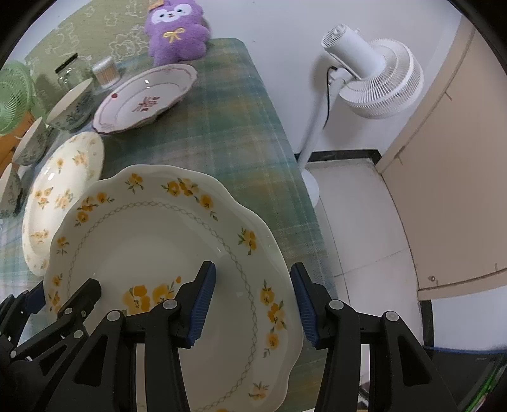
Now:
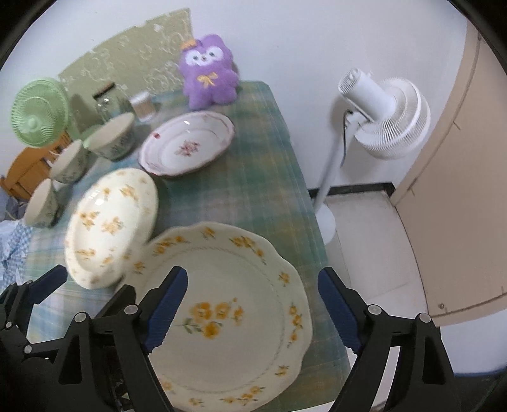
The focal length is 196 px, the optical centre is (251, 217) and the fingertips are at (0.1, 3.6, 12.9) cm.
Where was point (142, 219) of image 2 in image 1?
[87, 184]
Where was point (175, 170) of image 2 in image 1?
[127, 125]
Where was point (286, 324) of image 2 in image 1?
[259, 318]
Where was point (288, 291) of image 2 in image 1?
[257, 263]
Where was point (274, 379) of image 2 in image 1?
[250, 401]
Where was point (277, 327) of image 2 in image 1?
[245, 323]
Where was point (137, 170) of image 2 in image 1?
[89, 133]
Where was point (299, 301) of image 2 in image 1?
[276, 280]
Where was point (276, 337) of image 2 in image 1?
[246, 337]
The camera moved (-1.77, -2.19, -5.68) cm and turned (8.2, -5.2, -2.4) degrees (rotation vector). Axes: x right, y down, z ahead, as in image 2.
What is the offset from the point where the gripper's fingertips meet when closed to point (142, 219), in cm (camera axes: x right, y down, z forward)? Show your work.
Match in image 1: (87, 184)
Lens distortion: too large to triangulate
Depth by eye ≈ 22.6 cm
Right of the camera ≈ -14.2 cm
Down from the camera ≈ 0.3 cm
Offset = (right, down, depth) - fingertips = (-14.2, 0.3, 22.6) - (0.1, 3.6, 12.9) = (-14.3, -3.3, 9.7) cm
Would closing now pinch that exact spot? no
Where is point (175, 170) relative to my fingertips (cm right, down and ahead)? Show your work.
Match in image 1: (127, 125)
Lens distortion: too large to triangulate
Depth by eye ≈ 26.9 cm
Right of the camera ≈ -11.3 cm
Down from the camera ≈ -6.8 cm
Offset = (right, down, depth) - fingertips = (-11.3, -6.8, 26.9) - (0.1, 3.6, 12.9) = (-11.4, -10.4, 14.0) cm
Would closing now pinch that exact spot? no
